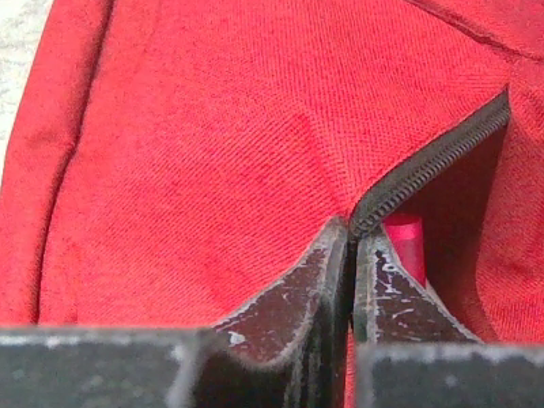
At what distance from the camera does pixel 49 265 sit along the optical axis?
0.833ft

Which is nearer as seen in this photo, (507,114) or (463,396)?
(463,396)

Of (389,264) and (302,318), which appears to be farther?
(389,264)

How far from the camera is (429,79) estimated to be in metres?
0.160

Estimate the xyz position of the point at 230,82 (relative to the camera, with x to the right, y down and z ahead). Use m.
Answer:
(-0.012, -0.037, 0.179)

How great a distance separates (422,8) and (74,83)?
0.491ft

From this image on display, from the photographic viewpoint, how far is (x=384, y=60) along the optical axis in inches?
6.51

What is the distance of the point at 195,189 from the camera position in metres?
0.179

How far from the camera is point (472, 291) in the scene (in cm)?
19.7

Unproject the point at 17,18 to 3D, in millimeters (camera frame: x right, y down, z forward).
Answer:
(-142, -106, 355)

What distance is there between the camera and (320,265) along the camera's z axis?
0.356 feet

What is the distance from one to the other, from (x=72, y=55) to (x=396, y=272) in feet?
0.651

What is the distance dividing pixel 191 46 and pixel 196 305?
0.080 m

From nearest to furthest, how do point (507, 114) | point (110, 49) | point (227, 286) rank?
point (507, 114) < point (227, 286) < point (110, 49)

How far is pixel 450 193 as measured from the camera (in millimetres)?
191

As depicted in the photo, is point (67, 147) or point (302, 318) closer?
point (302, 318)

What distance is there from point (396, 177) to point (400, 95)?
3.0 cm

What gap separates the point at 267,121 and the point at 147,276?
0.202 feet

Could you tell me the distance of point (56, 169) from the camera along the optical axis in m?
0.260

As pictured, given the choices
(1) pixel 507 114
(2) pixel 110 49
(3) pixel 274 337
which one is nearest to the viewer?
(3) pixel 274 337

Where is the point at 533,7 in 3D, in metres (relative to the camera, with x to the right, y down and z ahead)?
(0.088, -0.066, 0.182)

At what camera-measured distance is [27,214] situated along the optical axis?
259 mm

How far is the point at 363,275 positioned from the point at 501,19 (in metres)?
0.115
